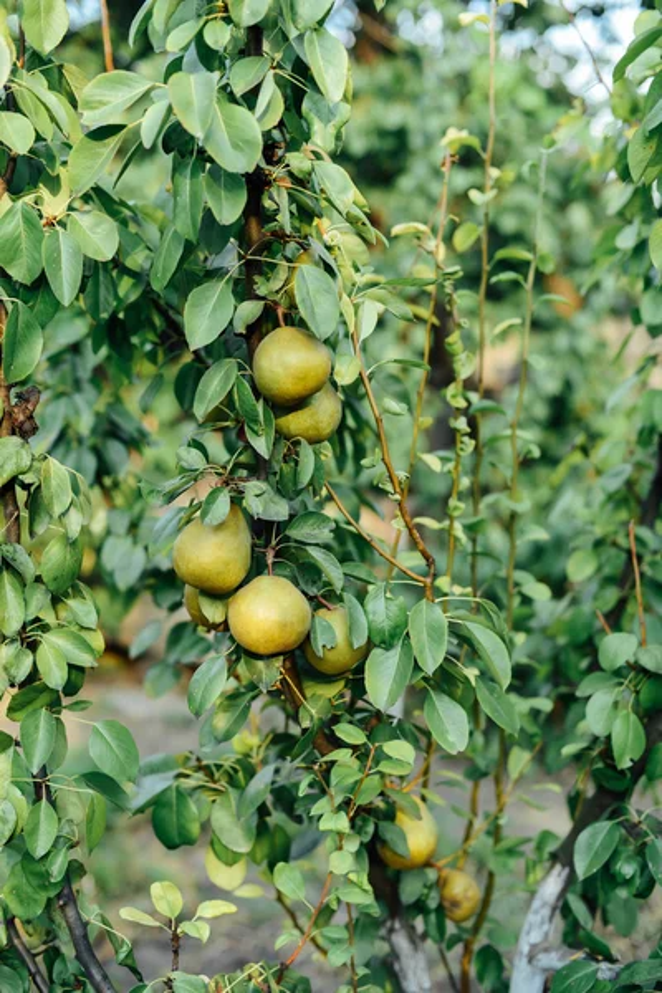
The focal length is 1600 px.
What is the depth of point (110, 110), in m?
1.180
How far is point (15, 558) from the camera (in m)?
1.282
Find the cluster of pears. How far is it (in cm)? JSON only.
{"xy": [254, 601], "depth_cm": 126.3}
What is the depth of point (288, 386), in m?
1.256
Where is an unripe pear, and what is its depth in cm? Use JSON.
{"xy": [268, 616], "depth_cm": 125.8}
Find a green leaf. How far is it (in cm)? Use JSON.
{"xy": [234, 136], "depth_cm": 116.1}
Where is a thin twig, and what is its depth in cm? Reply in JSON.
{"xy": [393, 474], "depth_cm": 131.6}
